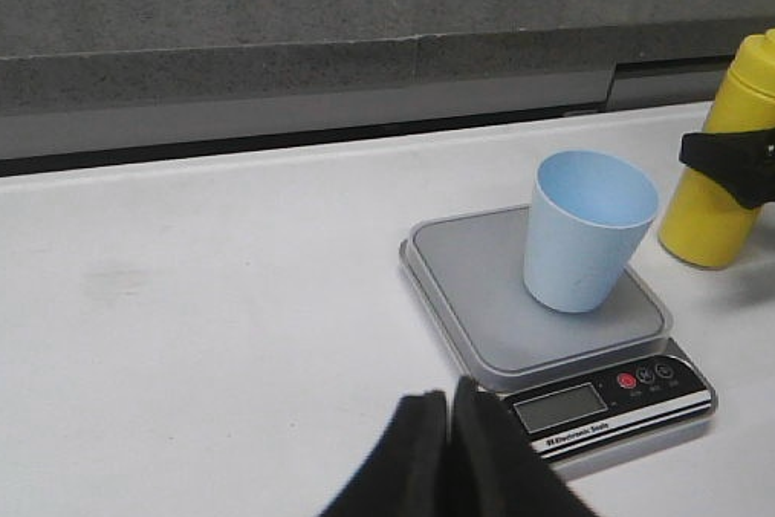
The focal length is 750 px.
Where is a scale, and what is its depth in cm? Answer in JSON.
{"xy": [601, 387], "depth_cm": 45.8}
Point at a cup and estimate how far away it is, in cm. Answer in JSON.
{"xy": [593, 202], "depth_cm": 47.8}
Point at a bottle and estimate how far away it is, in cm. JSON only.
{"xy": [774, 81], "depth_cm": 48.1}
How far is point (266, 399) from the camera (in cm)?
44.4
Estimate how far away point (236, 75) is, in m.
0.568
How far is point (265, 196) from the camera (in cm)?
58.4
